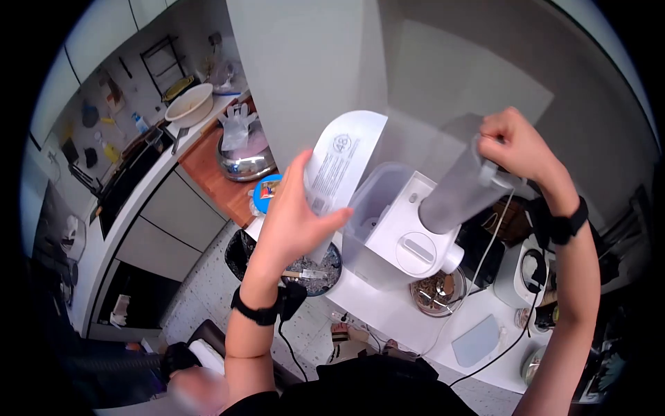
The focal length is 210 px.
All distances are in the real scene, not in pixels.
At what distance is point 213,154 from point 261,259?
3.045ft

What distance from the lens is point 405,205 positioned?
0.438 meters

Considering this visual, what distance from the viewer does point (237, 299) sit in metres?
0.240

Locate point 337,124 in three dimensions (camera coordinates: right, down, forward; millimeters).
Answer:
(-10, -112, 271)

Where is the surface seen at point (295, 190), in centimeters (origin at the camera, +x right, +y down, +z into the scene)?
(-5.6, -2.0, 23.8)

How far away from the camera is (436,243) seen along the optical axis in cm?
40.7

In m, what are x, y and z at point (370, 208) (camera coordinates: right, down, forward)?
(0.074, 0.001, 0.612)

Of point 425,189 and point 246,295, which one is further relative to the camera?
point 425,189

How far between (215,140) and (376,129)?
103.6cm

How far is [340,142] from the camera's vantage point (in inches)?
10.59

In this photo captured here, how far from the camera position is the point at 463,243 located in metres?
0.705

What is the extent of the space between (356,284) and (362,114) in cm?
53.5

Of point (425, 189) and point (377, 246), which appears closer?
point (377, 246)

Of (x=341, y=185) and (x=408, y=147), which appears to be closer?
(x=341, y=185)

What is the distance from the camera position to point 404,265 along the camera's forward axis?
0.377m

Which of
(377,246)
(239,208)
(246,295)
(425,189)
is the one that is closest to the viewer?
(246,295)

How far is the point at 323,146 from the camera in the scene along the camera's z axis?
277 mm

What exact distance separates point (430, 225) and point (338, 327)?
1.222 meters

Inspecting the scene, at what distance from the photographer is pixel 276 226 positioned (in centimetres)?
23.1

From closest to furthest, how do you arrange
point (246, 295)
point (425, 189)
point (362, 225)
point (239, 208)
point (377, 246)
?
point (246, 295), point (377, 246), point (425, 189), point (362, 225), point (239, 208)

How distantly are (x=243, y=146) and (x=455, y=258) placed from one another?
2.612 ft

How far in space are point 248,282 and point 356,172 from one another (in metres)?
0.192

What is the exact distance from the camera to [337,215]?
24.3 cm
